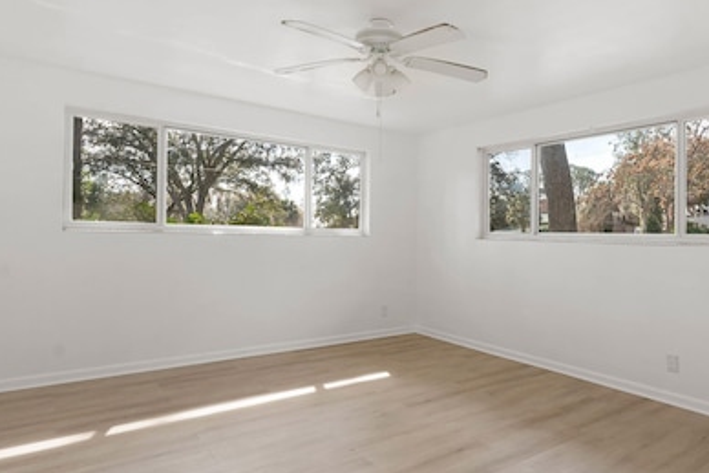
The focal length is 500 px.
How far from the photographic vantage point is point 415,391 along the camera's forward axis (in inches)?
149

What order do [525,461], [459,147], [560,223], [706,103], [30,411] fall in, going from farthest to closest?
[459,147]
[560,223]
[30,411]
[706,103]
[525,461]

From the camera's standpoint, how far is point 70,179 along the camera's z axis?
14.4 ft

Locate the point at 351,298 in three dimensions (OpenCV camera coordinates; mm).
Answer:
(20, 686, 5604)

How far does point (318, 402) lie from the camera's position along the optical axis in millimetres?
3638

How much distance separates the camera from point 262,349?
5.09 metres

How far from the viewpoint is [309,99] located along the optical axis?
4.63 metres

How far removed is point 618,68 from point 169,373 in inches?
169

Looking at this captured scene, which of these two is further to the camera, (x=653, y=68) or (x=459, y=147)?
(x=459, y=147)

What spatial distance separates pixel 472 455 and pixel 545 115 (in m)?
3.09

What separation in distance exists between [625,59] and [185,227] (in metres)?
3.91

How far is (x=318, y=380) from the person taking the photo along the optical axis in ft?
13.7

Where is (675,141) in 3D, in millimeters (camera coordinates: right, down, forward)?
(2464, -732, 3403)

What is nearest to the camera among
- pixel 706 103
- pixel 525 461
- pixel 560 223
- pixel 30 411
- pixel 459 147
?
pixel 525 461

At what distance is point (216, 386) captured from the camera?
4101 mm

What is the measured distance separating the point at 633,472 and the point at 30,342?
4221 mm

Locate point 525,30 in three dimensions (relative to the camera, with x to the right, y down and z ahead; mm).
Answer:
(1006, -1209, 2735)

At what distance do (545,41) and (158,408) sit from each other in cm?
349

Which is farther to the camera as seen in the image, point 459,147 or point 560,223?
point 459,147

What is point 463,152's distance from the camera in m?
5.33

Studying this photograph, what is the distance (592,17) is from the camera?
2501mm

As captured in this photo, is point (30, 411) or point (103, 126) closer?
point (30, 411)

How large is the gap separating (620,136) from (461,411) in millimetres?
2600
